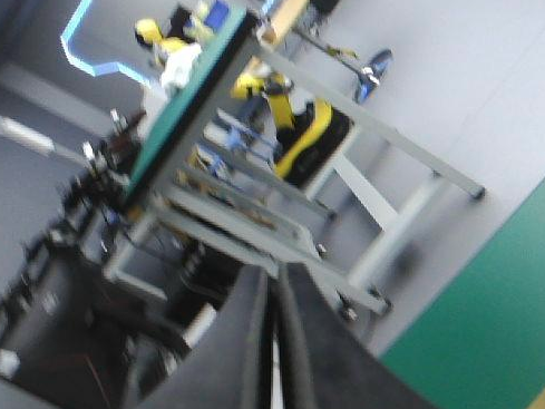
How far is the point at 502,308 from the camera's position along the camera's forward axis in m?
0.579

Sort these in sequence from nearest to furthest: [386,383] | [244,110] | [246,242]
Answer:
[386,383], [246,242], [244,110]

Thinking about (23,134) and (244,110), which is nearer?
(23,134)

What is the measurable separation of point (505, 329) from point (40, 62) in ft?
16.845

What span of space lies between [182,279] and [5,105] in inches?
120.77

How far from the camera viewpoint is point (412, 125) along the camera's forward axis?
2527 mm

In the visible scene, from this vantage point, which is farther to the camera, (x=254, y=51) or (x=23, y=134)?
(x=23, y=134)

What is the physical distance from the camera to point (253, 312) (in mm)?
95

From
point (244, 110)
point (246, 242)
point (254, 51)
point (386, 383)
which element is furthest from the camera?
point (244, 110)

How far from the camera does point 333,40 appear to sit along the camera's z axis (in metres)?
4.417

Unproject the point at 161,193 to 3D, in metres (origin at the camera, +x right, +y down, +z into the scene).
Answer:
(-0.344, -0.035, 1.700)

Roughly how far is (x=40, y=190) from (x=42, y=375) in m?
2.124

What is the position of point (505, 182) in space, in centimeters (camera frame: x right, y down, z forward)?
(74.7, -7.3, 178.9)

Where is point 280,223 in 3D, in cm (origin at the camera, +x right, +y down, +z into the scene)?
(3.5, 8.4, 247.9)

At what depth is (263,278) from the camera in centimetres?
10.8

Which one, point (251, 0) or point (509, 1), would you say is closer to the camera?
point (509, 1)

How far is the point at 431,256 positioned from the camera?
6.300 ft

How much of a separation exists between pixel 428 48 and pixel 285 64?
4.798ft

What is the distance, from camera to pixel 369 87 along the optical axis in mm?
3264

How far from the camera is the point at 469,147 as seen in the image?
205.7cm

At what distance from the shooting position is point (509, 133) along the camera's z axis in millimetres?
1894

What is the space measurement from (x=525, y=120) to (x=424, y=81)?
0.873 meters

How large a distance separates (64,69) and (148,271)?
317.1cm
